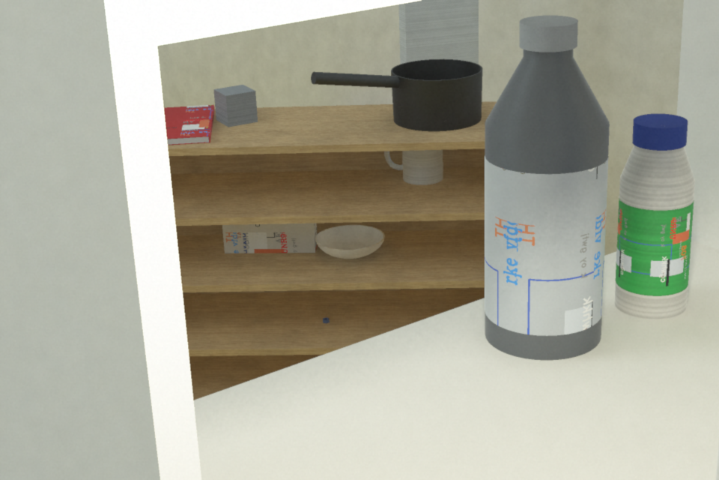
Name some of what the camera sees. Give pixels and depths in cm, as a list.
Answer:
- bottle [545, 202]: 61.6 cm

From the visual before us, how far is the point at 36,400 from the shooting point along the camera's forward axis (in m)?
0.352

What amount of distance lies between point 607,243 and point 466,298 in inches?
38.16

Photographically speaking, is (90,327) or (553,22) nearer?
(90,327)

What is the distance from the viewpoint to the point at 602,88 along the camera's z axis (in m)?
3.149

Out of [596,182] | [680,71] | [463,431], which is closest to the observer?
[463,431]

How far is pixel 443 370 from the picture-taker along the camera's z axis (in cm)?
64.4

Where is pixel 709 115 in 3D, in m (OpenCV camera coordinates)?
(0.226, -0.081, 0.766)

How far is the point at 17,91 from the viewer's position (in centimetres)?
29.8

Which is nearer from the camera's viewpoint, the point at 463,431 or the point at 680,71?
the point at 463,431

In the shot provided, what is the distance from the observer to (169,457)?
0.921 ft

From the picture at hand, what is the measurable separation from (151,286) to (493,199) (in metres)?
0.391

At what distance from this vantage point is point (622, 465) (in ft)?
1.805

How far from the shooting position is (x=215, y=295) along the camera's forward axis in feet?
8.214

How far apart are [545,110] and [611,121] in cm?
262.5

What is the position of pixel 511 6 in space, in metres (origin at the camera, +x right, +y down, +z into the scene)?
(0.424, -0.650, 3.303)

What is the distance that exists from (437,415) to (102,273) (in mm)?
345

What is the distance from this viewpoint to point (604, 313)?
2.303ft
